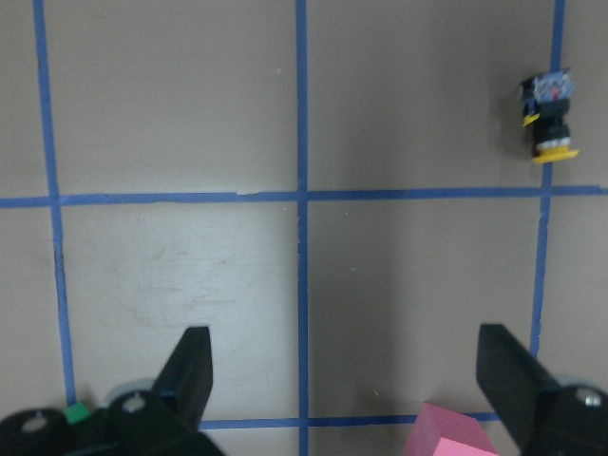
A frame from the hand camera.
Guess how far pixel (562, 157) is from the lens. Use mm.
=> Approx. 407 millimeters
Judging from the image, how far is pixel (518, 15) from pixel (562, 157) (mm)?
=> Approx. 138 millimeters
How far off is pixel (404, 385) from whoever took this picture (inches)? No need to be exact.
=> Approx. 18 inches
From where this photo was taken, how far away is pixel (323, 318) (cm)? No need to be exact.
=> Approx. 45 centimeters
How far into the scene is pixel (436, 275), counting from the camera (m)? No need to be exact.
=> Approx. 0.45 meters
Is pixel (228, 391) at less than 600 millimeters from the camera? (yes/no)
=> Yes
